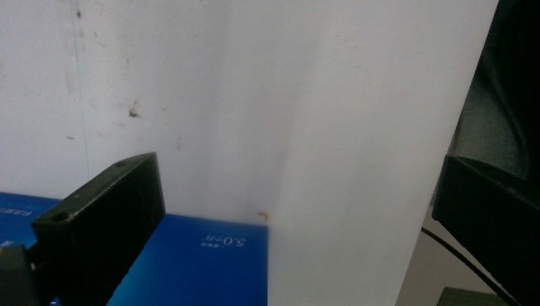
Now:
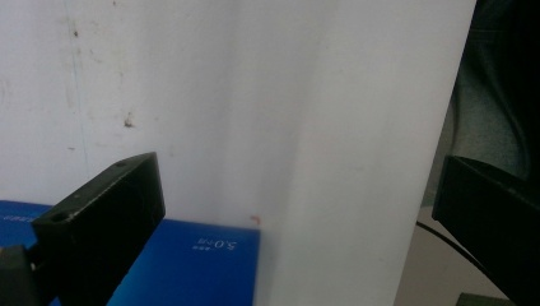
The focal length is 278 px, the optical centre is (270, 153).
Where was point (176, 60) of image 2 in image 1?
[187, 47]
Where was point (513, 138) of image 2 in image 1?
[516, 139]
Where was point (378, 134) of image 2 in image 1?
[392, 132]
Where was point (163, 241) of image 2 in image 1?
[169, 237]
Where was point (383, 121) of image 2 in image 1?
[398, 119]
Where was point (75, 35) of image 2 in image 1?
[78, 15]
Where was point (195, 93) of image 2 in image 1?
[206, 83]
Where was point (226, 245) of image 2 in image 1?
[235, 242]
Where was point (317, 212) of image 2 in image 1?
[326, 209]
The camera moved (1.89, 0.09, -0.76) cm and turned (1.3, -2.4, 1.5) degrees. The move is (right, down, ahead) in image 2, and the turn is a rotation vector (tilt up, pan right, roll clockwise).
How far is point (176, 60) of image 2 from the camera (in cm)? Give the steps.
Same point in image 1: (187, 47)
Lens distortion: small
Without the rotation = (187, 47) rotated by (-1.3, 2.4, -1.5) degrees = (198, 57)
Parallax in x = 198 - 176 = 22 px
Pixels from centre = 198 - 270 = -72 px
Depth = (focal length * move right - pixels from centre * move ahead) / parallax = (278 * 1.89 - (-72) * (-0.76)) / 22 = (525.42 - 54.72) / 22 = 470.7 / 22 = 21.4 cm
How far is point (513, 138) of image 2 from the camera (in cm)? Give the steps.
Same point in image 1: (516, 139)
Lens distortion: small
Without the rotation = (516, 139) rotated by (-1.3, 2.4, -1.5) degrees = (537, 138)
Parallax in x = 537 - 513 = 24 px
Pixels from centre = 537 - 270 = 267 px
Depth = (focal length * move right - pixels from centre * move ahead) / parallax = (278 * 1.89 - 267 * (-0.76)) / 24 = (525.42 - (-202.92)) / 24 = 728.34 / 24 = 30.3 cm
